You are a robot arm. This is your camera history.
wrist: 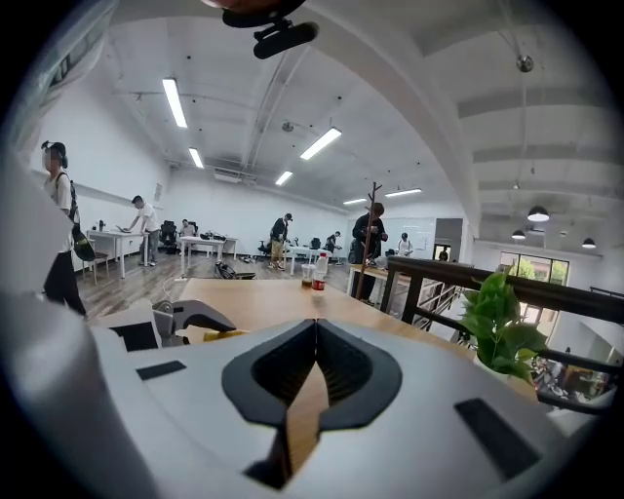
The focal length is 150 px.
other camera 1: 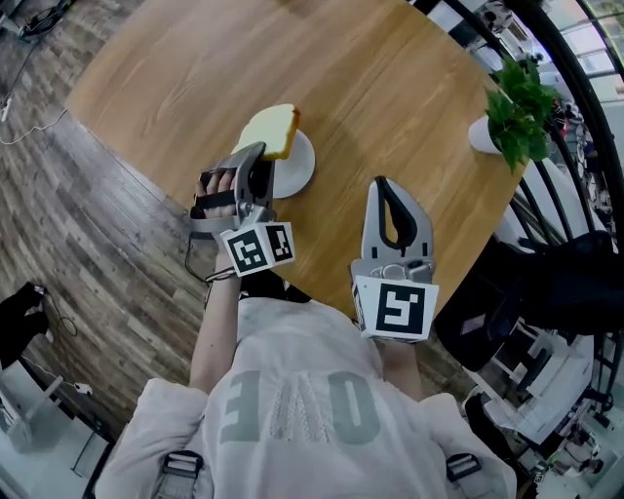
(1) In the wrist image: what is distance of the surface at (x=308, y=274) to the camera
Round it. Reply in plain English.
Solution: The depth of the surface at (x=308, y=274) is 0.9m.
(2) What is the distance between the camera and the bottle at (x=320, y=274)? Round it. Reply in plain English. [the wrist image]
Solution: From the lens, the bottle at (x=320, y=274) is about 0.7m away.
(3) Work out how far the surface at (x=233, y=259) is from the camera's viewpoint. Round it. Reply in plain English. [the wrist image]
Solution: The z-distance from the camera to the surface at (x=233, y=259) is 4.8m.
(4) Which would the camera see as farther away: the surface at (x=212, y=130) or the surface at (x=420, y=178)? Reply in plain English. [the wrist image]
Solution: Checking the surface at (x=212, y=130) against the surface at (x=420, y=178), the farther from the camera turns out to be the surface at (x=420, y=178).
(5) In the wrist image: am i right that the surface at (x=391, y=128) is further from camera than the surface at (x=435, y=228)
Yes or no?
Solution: No
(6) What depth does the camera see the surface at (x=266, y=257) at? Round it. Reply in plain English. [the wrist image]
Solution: From the look of it, the surface at (x=266, y=257) is 6.1m from the camera.
